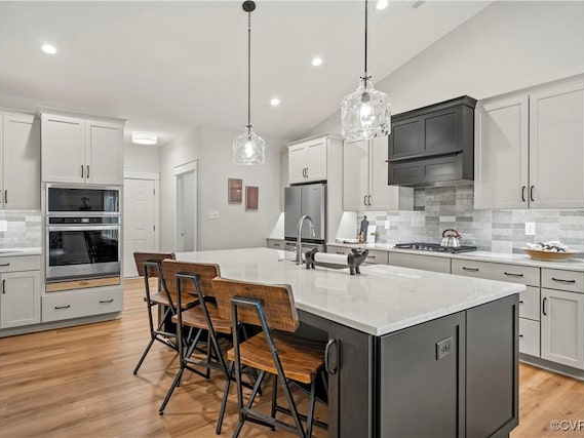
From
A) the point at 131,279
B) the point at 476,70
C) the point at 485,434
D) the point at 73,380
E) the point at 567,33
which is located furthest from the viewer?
the point at 131,279

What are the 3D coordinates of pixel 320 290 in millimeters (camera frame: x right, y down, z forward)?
(146, 365, 1852)

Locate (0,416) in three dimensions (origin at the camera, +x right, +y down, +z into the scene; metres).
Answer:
(-1.80, 1.22, 2.22)

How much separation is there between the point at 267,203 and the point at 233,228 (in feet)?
2.48

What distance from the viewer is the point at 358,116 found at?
2269 mm

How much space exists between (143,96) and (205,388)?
142 inches

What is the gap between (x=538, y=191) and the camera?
3226 millimetres

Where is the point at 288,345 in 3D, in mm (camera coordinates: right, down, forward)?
(-17, 671, 1936)

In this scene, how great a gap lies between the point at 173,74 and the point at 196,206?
201 centimetres

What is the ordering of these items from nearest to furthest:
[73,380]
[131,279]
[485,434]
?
[485,434] → [73,380] → [131,279]

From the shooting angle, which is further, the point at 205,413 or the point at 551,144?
the point at 551,144

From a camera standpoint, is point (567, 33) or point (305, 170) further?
point (305, 170)

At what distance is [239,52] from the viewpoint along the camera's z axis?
4.00 meters

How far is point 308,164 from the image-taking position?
5.36 metres

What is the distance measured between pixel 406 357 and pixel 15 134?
14.4 feet

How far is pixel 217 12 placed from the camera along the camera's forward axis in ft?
11.1

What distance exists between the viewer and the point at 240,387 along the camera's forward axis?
1.76 m

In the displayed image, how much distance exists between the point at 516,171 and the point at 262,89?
10.2 ft

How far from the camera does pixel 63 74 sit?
3854 millimetres

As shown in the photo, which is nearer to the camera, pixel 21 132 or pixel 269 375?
pixel 269 375

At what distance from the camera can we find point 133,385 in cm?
263

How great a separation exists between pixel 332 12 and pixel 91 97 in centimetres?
297

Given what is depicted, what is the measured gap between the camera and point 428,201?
4421 millimetres
